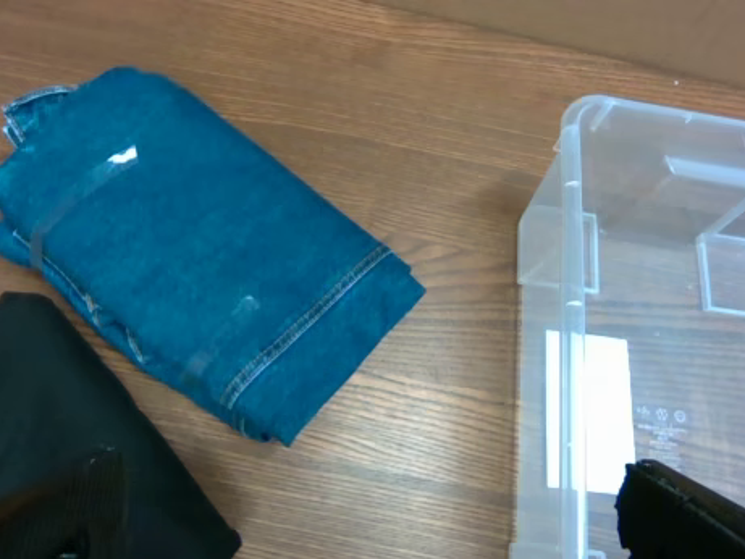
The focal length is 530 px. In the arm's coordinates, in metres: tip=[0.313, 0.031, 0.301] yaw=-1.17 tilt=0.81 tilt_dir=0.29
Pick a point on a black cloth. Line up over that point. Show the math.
Black cloth: pixel (16, 404)
Going straight down, the gripper lands at: (323, 479)
Error right in the picture: about -0.200 m
Error up in the picture: about 0.041 m
Picture right, in the arm's axes = (cos(yaw), sin(yaw)) = (cos(-1.17), sin(-1.17)) = (0.390, -0.921)
Picture up, in the arm's axes = (-sin(yaw), cos(yaw)) = (0.921, 0.390)
Move = error right * picture right + error up * picture up = -0.200 * (0.390, -0.921) + 0.041 * (0.921, 0.390) = (-0.040, 0.200) m
New position = tip + move = (0.313, 0.031) + (-0.040, 0.200) = (0.273, 0.231) m
Length of the move = sqrt((-0.040)^2 + 0.200^2) = 0.204 m
Lined up already (within 0.02 m)? 0.204 >= 0.02, so no
